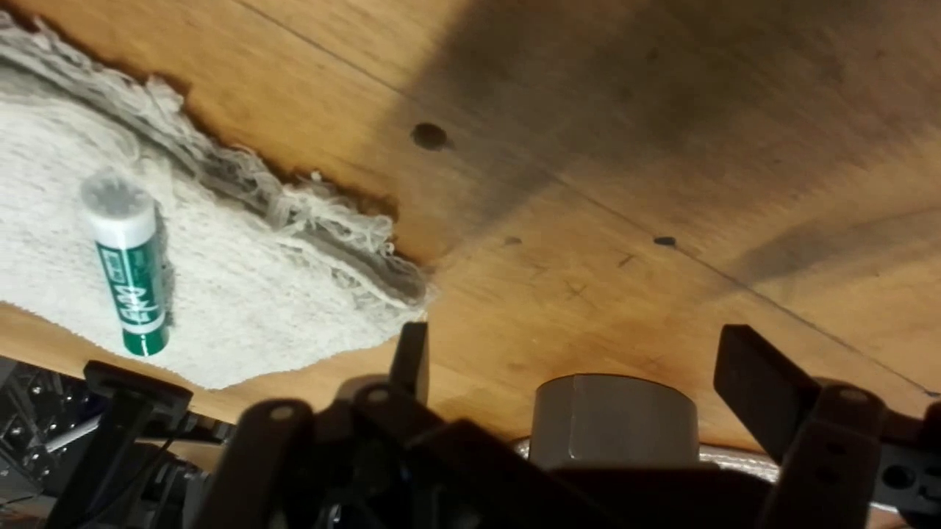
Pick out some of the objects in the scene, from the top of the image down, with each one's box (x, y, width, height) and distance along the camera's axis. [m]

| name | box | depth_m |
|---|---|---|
| white cloth | [0, 12, 429, 377] | 0.191 |
| green glue stick | [80, 169, 88, 187] | 0.154 |

